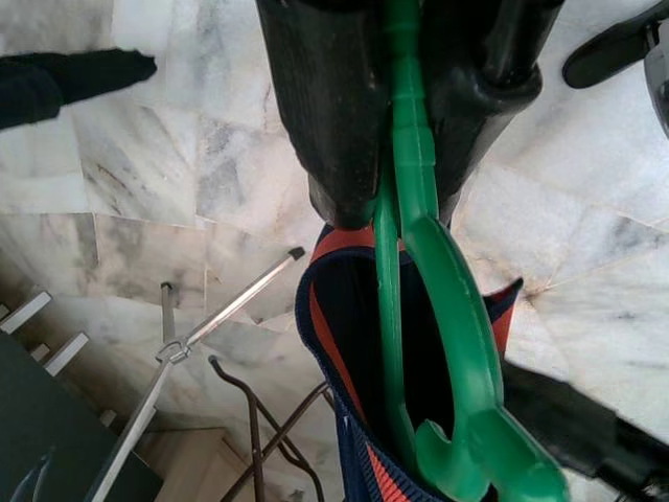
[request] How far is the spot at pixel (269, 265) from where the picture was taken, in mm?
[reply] 1083 mm
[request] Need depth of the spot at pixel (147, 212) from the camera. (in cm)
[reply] 107.3 cm
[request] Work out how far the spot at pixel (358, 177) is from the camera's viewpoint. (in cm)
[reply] 6.8 cm
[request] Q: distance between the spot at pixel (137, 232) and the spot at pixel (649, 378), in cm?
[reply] 137.9 cm
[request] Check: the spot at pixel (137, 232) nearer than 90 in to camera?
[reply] yes
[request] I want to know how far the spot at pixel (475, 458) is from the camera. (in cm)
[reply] 6.1 cm
